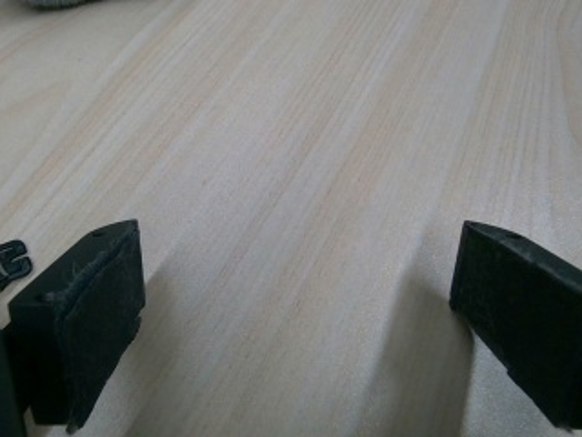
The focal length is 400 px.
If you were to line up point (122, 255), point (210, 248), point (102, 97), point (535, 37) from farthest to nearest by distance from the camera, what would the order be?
point (535, 37) > point (102, 97) > point (210, 248) > point (122, 255)

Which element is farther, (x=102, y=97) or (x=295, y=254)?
(x=102, y=97)

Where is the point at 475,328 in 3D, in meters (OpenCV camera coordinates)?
(0.039, 0.024, 0.087)

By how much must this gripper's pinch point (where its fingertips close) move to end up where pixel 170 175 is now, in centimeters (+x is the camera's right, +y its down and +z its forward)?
(-3.9, -2.1, 0.6)

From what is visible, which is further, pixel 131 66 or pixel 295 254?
pixel 131 66

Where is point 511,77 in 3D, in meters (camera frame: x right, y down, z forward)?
(0.080, -0.051, 0.149)

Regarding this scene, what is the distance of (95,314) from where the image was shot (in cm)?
6.7

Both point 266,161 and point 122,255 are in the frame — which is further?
point 266,161

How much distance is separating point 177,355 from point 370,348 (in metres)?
0.048

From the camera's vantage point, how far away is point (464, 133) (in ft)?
0.442

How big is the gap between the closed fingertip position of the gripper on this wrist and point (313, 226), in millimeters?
7

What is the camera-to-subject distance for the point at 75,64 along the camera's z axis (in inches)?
5.47

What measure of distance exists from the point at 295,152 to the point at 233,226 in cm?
3.3

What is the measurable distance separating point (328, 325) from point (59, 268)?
0.212 feet

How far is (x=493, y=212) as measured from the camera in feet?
0.398

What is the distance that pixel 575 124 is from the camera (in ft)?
0.458

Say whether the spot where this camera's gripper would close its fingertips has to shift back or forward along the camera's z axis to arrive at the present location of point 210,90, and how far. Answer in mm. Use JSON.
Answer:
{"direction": "forward", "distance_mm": 23}

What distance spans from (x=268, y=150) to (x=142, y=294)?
0.193ft

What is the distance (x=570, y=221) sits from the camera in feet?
0.399

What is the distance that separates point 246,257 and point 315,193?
2.9 centimetres

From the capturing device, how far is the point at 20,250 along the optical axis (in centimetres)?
10.2

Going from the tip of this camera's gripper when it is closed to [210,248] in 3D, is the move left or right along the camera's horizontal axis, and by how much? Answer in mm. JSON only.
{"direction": "left", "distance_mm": 24}

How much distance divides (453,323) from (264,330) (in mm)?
49

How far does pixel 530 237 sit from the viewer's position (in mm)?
118

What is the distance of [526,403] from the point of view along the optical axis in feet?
0.319

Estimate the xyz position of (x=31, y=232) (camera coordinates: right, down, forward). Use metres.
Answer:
(-0.074, 0.004, 0.108)

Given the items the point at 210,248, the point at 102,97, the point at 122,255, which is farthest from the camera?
the point at 102,97
